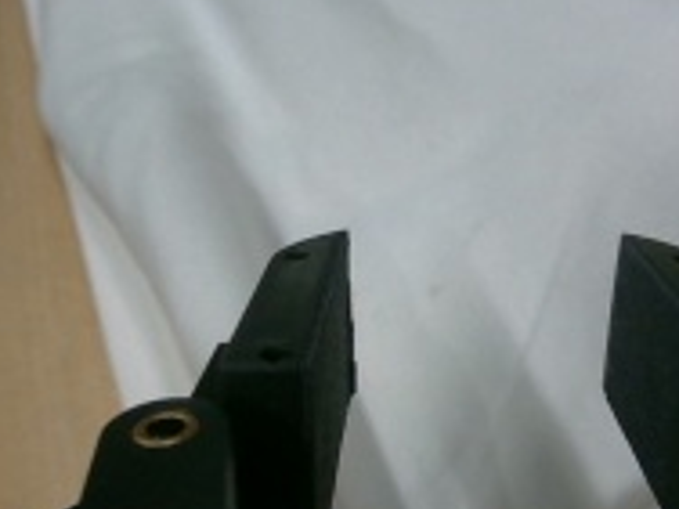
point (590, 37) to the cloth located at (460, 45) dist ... 34 mm
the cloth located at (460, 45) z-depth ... 208 mm
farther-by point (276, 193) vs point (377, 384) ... 38 mm
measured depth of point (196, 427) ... 70 mm
